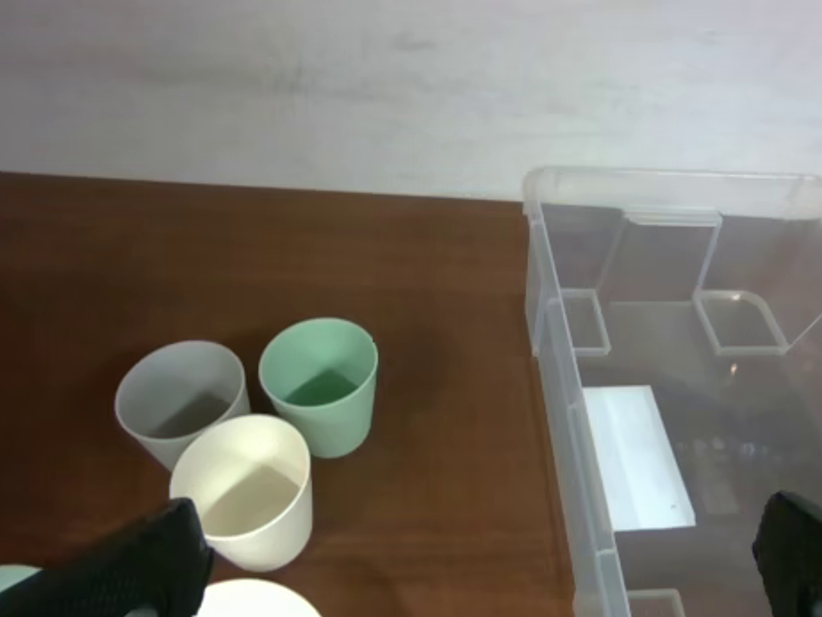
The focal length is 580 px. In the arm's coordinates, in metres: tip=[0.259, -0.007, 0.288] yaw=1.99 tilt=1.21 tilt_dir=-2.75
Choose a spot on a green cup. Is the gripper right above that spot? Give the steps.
Green cup: at (321, 357)
Where the gripper would land: below the picture
Error right in the picture ≈ -0.103 m
Error up in the picture ≈ 0.232 m
Picture right, in the arm's axes = (cos(yaw), sin(yaw)) = (cos(1.99), sin(1.99)) = (-0.407, 0.913)
Picture up, in the arm's axes = (-sin(yaw), cos(yaw)) = (-0.913, -0.407)
Move = error right × picture right + error up × picture up = -0.103 × (-0.407, 0.913) + 0.232 × (-0.913, -0.407) = (-0.170, -0.188) m
New position = tip + move = (0.259, -0.007) + (-0.170, -0.188) = (0.089, -0.195) m
Length of the move = √((-0.170)² + (-0.188)²) = 0.253 m
Lined up (within 0.02 m)? 0.253 ≥ 0.02, so no
